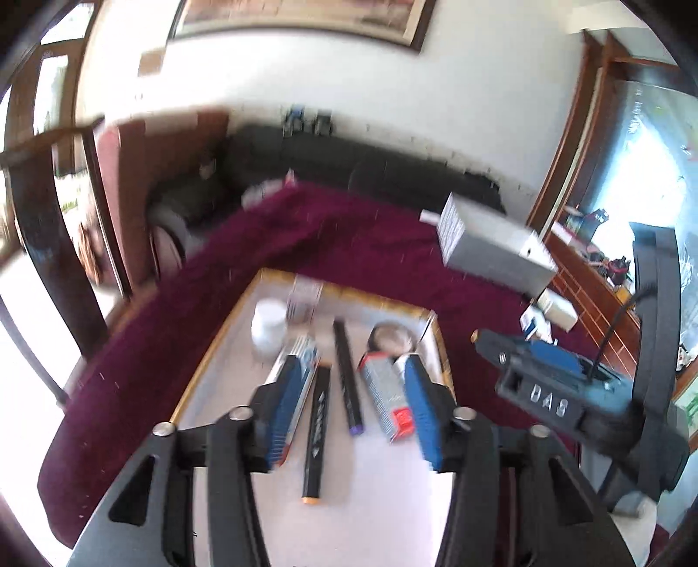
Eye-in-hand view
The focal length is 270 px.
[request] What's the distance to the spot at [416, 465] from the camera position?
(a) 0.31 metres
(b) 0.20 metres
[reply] b
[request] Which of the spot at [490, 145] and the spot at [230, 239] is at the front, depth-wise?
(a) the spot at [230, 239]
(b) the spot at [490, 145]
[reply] a
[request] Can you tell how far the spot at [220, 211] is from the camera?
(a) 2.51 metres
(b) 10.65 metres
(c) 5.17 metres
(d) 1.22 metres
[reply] d
